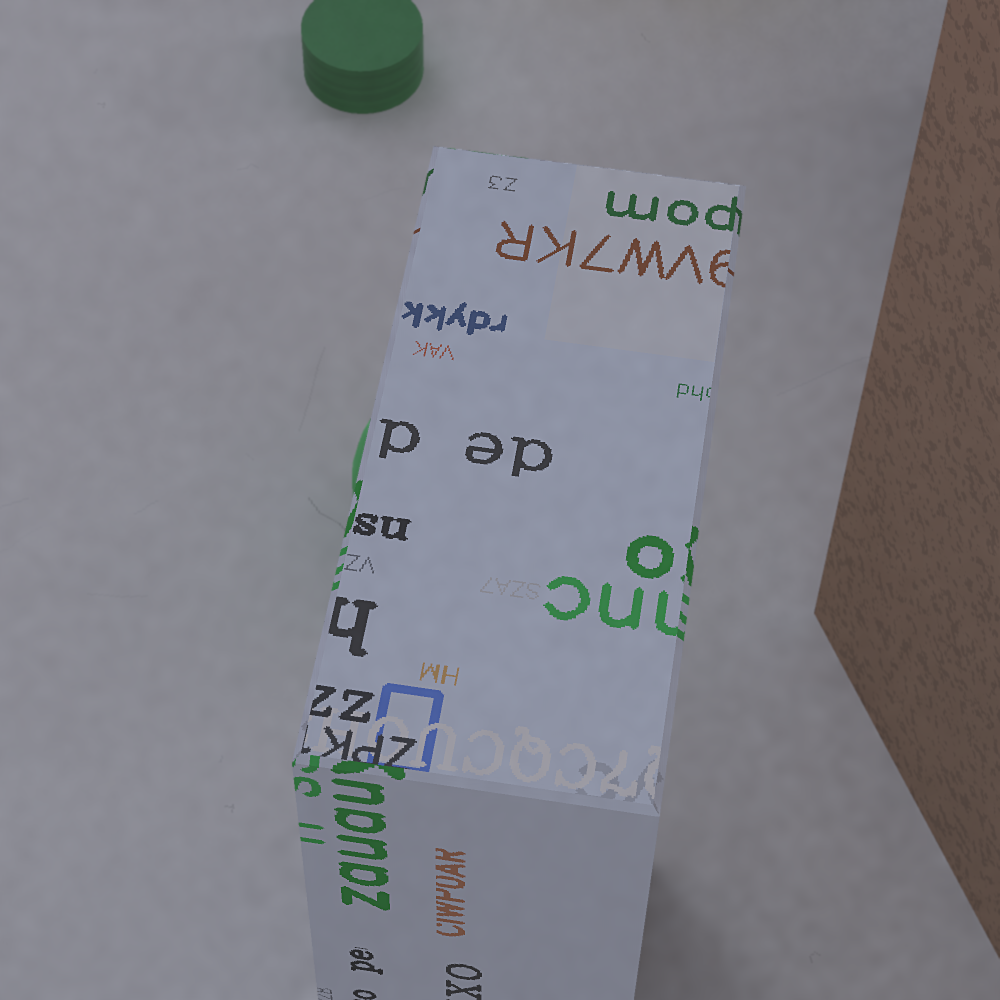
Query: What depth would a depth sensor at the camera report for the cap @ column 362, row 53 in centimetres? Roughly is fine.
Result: 54
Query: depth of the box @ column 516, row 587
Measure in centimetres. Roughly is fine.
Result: 27
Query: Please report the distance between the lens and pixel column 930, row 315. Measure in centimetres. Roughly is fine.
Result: 39
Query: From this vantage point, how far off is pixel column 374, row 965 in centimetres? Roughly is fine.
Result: 30
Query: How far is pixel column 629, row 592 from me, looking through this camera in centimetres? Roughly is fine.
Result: 27
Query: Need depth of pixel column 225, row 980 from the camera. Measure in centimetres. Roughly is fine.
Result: 44
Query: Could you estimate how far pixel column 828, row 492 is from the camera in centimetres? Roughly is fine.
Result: 50
